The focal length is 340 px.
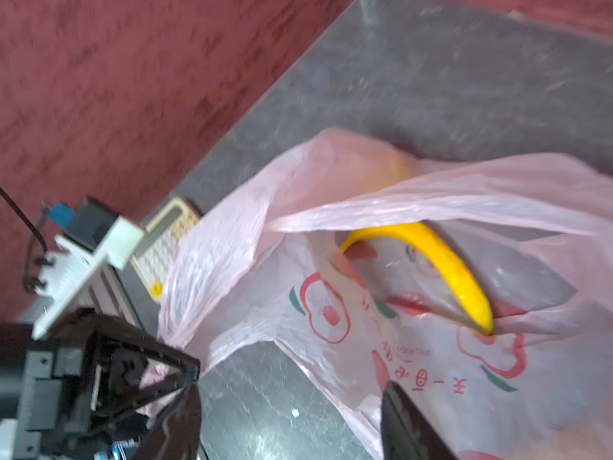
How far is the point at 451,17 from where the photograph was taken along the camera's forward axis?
55.5 cm

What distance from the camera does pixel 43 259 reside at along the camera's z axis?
224mm

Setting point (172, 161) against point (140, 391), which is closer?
point (140, 391)

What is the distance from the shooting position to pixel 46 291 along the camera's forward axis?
0.224 metres

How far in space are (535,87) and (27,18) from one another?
0.656 m

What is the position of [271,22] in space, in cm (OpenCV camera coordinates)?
(-6.7, -36.7, 61.6)

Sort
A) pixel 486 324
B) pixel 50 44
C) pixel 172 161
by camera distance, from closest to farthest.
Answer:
pixel 486 324, pixel 50 44, pixel 172 161

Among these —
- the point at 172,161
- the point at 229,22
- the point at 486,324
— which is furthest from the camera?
the point at 172,161

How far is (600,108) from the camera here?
0.427m

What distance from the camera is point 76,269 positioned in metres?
0.222

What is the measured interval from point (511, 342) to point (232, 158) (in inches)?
18.20

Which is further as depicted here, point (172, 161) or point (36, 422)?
point (172, 161)

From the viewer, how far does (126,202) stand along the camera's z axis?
2.011 ft

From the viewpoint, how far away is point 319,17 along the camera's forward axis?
0.686 metres

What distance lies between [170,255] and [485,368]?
426mm

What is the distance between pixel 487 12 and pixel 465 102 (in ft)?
0.561

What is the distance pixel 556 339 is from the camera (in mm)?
341

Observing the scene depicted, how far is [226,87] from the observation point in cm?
62.6

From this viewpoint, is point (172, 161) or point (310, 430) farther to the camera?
point (172, 161)

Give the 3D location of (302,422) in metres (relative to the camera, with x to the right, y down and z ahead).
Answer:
(-0.006, 0.202, 0.391)

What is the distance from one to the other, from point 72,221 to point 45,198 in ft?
1.293

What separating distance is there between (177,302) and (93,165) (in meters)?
0.405

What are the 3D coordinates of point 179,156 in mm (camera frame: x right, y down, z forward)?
(-250, -135, 637)
